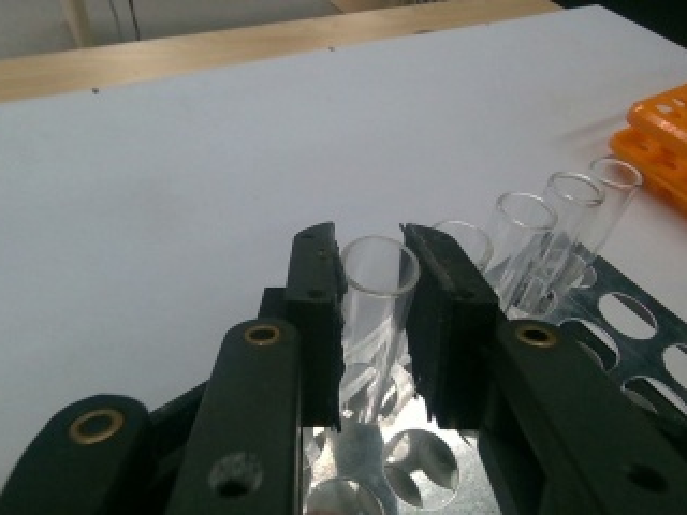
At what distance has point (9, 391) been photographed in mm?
179

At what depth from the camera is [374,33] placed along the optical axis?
49.6cm

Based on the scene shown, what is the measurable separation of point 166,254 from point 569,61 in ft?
1.435

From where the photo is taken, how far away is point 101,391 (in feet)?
0.607

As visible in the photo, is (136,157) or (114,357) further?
(136,157)

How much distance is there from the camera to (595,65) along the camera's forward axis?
0.470 metres

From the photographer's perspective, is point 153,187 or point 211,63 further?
point 211,63

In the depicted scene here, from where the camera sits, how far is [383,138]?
0.336 metres

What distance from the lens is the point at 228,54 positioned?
0.421m

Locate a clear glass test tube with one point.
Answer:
[378, 282]

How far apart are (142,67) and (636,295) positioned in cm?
39.2

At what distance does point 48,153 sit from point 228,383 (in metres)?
0.276

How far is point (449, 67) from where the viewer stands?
1.387ft

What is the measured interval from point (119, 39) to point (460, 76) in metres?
1.341

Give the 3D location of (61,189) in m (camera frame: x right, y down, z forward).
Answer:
(-0.159, -0.038, 0.253)

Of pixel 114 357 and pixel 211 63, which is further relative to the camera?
pixel 211 63

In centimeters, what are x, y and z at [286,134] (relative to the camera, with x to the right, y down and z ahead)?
(-4.0, -8.5, 32.1)

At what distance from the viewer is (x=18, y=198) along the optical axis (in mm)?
244
